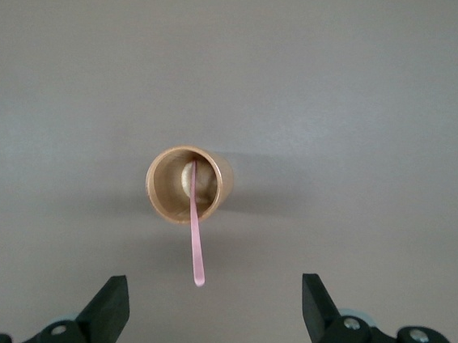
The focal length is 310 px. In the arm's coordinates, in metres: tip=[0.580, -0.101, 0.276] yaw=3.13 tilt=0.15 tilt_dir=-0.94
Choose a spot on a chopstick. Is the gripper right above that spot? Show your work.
Chopstick: pixel (195, 243)
Where the gripper would land: (243, 210)
Gap right in the picture: about -0.036 m
Gap up in the picture: about -0.009 m
Picture right, in the arm's axes = (cos(yaw), sin(yaw)) = (cos(3.13), sin(3.13)) = (-1.000, 0.012)
Picture up, in the arm's axes = (-sin(yaw), cos(yaw)) = (-0.012, -1.000)
Move = gap right * picture right + gap up * picture up = -0.036 * (-1.000, 0.012) + (-0.009) * (-0.012, -1.000) = (0.036, 0.009) m
Goal = tip + move = (0.580, -0.101) + (0.036, 0.009) = (0.616, -0.092) m
Distance to move = sqrt(0.036^2 + 0.009^2) = 0.037 m
Lined up (within 0.02 m)? 0.037 >= 0.02, so no
